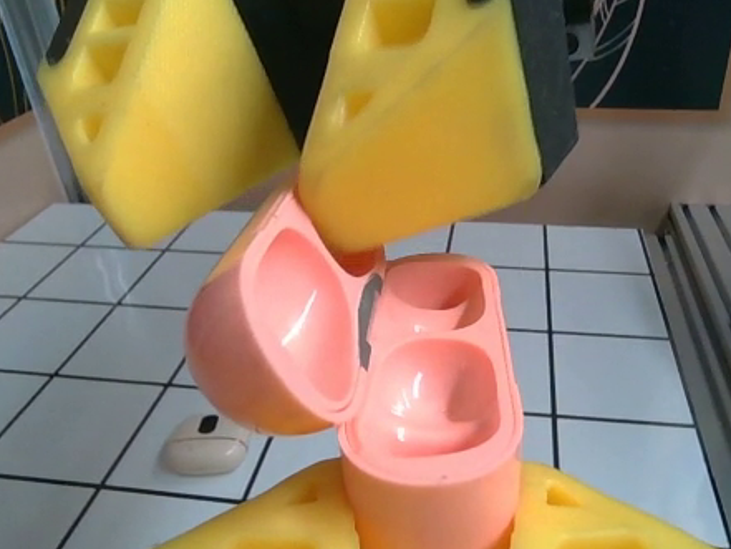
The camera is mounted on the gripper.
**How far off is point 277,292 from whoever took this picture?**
about 7.6 centimetres

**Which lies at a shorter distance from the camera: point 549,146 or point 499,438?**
point 499,438

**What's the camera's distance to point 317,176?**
about 8.9 centimetres

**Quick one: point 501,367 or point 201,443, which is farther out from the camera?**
point 201,443

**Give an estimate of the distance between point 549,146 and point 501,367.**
about 4.2 centimetres

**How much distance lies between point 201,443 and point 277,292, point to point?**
about 39.8 centimetres

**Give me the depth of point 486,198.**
about 9.9 centimetres

